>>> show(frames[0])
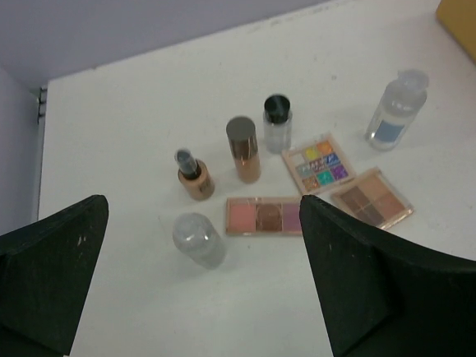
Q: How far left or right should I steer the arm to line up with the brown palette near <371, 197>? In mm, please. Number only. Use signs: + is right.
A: 192
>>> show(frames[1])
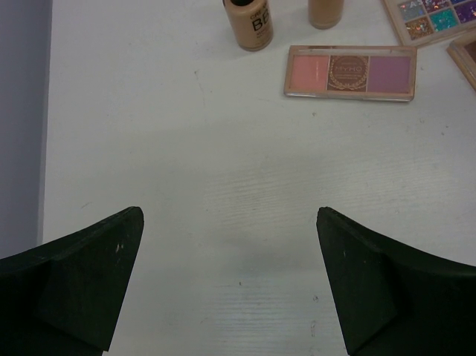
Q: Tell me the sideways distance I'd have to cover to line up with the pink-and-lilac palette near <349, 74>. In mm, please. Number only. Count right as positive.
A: 100
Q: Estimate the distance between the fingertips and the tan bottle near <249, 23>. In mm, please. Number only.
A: 175
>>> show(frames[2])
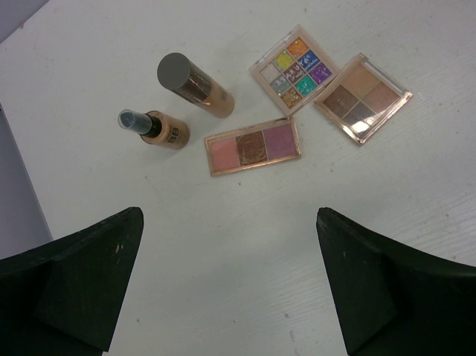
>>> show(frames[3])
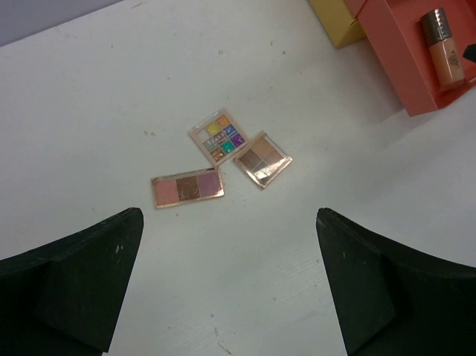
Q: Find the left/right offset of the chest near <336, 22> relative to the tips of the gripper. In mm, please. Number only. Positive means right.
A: 162
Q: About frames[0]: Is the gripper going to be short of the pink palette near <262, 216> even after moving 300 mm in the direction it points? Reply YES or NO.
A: NO
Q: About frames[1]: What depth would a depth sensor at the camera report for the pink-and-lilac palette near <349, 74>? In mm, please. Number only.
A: 247
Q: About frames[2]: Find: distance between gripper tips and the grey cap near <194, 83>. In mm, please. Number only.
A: 138
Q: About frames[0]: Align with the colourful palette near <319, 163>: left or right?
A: right
